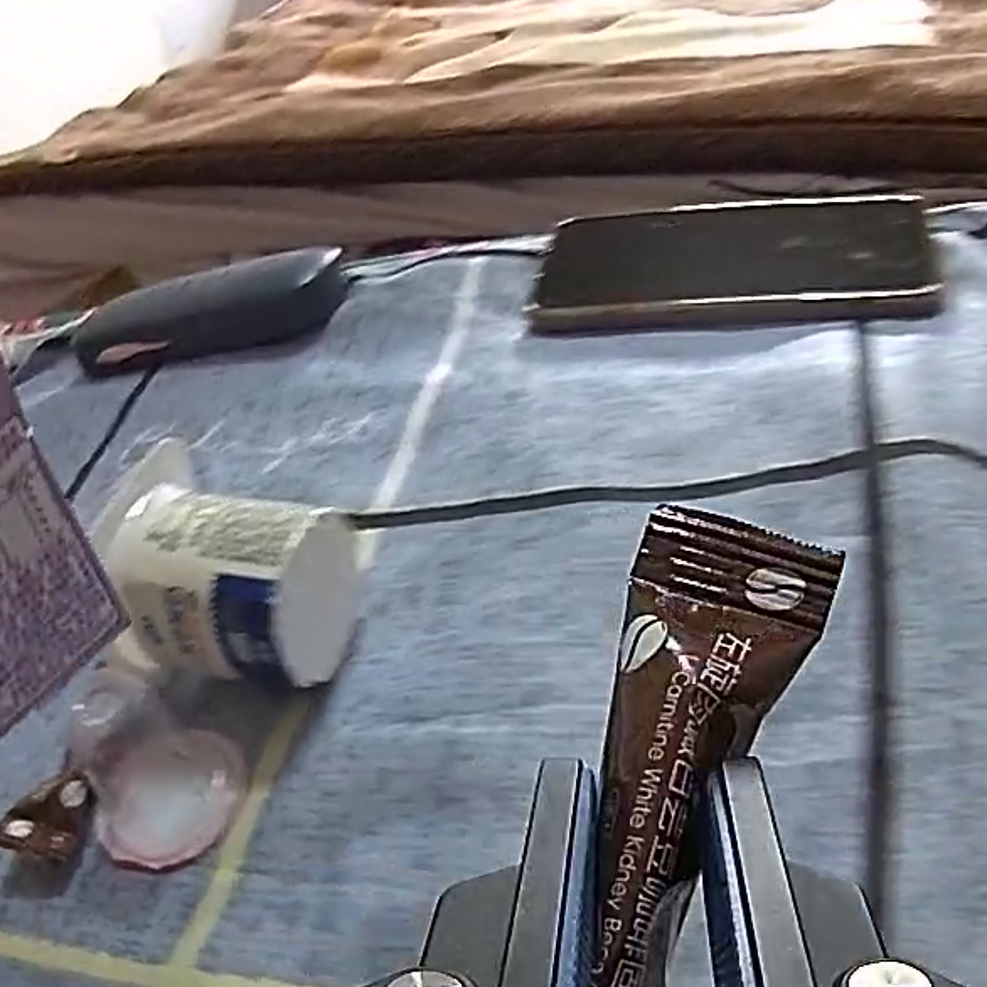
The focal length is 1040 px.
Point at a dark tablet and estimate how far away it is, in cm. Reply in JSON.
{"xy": [743, 261], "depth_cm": 39.2}
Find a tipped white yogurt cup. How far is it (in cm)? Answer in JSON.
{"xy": [236, 581], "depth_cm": 25.0}
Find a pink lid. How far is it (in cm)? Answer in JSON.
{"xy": [177, 795], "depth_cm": 25.5}
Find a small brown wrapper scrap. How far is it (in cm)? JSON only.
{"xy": [41, 819], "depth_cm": 24.4}
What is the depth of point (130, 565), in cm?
25.6
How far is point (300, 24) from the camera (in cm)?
114.4
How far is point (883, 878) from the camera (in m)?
0.201
